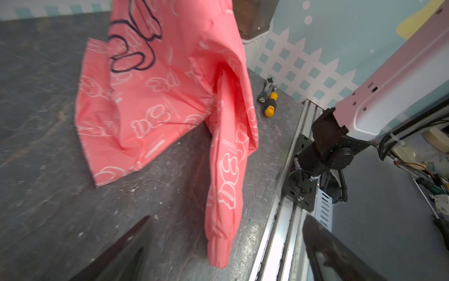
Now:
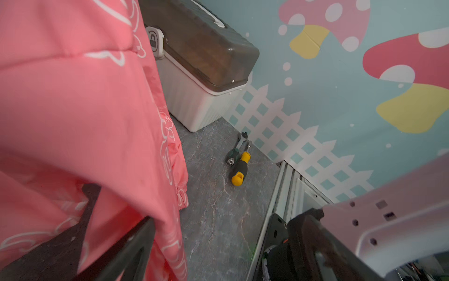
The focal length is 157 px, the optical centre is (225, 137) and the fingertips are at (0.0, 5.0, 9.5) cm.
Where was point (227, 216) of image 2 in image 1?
[265, 135]
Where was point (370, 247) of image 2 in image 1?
[362, 113]
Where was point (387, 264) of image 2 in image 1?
[375, 123]
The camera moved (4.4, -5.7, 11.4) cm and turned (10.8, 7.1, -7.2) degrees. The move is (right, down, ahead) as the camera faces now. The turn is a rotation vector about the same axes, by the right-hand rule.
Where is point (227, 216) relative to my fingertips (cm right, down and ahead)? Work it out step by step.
In image 1: (265, 135)
Lens distortion: small, but non-square pixels can throw off triangulation
Depth ≈ 30.3 cm
Right of the camera ≈ 0.4 cm
Down from the camera ≈ 14.3 cm
Offset = (right, down, depth) − fingertips = (0.4, 14.3, 30.3) − (0.0, 5.0, 9.5) = (0.4, 9.3, 20.8) cm
Is that point where the fingertips would close? no
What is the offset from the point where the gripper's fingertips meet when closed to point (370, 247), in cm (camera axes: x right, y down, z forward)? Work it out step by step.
In image 1: (362, 113)
Lens distortion: small, but non-square pixels can throw off triangulation
Depth ≈ 14.8 cm
Right of the camera ≈ 13.7 cm
Down from the camera ≈ 9.8 cm
Offset = (right, down, depth) − fingertips = (13.7, 9.8, 14.8) − (0.0, 5.0, 9.5) = (13.7, 4.8, 5.3) cm
Is that point where the fingertips would close? no
